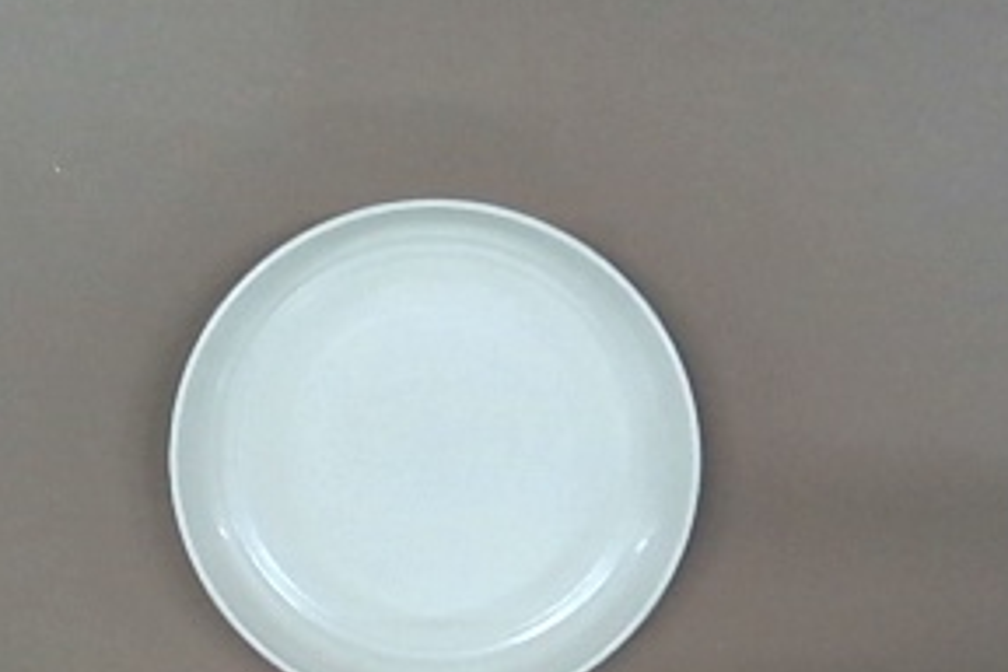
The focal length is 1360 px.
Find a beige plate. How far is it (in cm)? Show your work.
Pixel: (435, 460)
Edge pixels: (169, 458), (701, 458)
Span in pixels = 701 − 169 = 532 px
Physical span ≈ 20.0 cm
Depth = focal length × physical span ÷ span in pixels = 1360 × 20.0 ÷ 532 = 51.1 cm
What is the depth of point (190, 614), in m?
0.548
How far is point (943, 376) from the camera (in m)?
0.529
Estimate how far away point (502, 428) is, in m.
0.526
